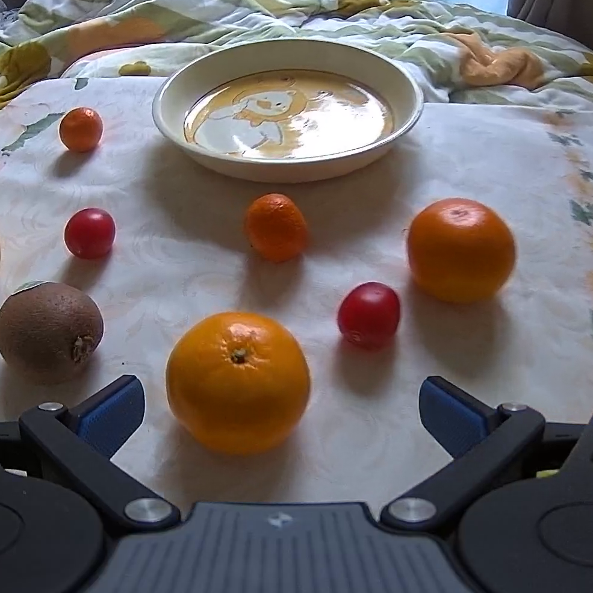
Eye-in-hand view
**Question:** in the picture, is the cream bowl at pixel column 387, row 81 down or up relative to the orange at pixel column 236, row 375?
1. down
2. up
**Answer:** 2.

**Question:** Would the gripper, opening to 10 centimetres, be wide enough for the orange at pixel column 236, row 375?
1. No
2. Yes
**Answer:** 2.

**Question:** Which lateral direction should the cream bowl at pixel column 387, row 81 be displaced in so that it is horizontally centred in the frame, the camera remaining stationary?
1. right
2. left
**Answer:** 2.

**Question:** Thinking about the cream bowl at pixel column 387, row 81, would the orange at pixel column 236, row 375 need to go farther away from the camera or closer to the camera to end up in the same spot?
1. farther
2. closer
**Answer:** 1.

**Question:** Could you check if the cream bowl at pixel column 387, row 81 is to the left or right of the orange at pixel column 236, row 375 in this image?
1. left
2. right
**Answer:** 2.

